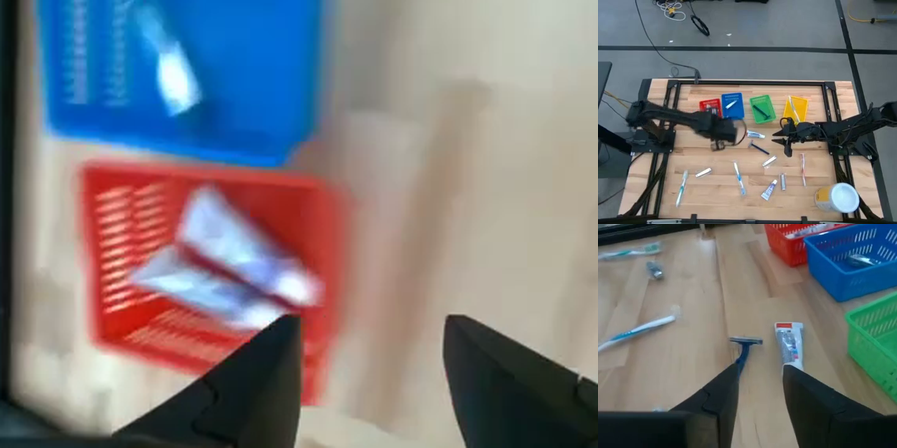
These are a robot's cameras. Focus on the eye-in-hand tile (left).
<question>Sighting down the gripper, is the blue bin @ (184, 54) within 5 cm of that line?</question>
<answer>no</answer>
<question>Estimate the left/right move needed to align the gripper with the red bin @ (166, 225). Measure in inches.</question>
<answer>left by 4.5 in</answer>
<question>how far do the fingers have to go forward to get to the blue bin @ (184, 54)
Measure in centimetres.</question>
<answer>about 22.1 cm</answer>
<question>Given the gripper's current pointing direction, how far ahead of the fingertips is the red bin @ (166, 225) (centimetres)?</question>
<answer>about 21.1 cm</answer>
